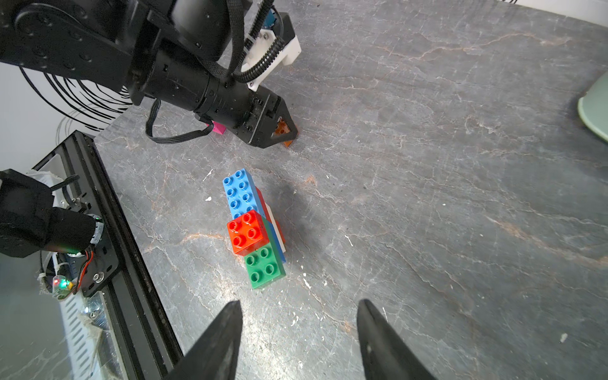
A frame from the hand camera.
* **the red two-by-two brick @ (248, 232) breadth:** 3.4 centimetres
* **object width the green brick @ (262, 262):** 3.4 centimetres
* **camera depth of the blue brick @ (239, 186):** 25.0 centimetres
